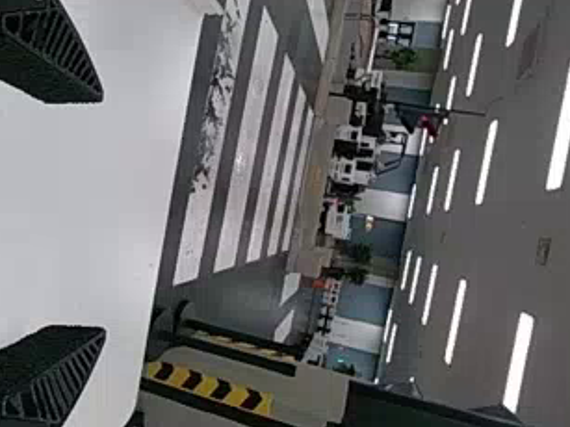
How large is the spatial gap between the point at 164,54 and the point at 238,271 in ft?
11.612

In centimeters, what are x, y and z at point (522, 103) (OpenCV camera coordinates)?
(292.5, -137.1, 521.6)

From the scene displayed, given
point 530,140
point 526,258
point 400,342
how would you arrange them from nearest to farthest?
1. point 526,258
2. point 530,140
3. point 400,342

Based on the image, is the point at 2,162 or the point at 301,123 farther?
the point at 301,123

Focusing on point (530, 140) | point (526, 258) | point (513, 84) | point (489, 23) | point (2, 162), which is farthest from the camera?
point (489, 23)

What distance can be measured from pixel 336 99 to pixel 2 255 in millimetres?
6785

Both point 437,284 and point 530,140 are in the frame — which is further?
point 437,284

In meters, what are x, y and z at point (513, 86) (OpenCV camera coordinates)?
(3.063, -1.720, 5.674)

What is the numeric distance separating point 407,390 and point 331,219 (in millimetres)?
7717

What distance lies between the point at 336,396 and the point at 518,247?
9.507 feet

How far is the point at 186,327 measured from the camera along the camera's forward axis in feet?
9.332

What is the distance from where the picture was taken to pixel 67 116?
0.458 meters

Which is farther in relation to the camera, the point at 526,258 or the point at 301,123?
the point at 301,123

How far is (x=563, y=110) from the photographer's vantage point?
3.911m

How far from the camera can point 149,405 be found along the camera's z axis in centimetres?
242.3

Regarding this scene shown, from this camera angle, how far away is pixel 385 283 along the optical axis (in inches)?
508.90

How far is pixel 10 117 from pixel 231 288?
3608mm

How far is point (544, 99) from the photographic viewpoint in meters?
4.523

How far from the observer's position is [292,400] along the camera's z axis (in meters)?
2.417

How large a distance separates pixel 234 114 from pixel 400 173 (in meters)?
10.105

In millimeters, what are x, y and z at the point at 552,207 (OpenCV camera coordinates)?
(2403, -59, 3833)

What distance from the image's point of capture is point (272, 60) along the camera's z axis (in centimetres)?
379.4

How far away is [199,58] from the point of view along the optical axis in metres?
2.358
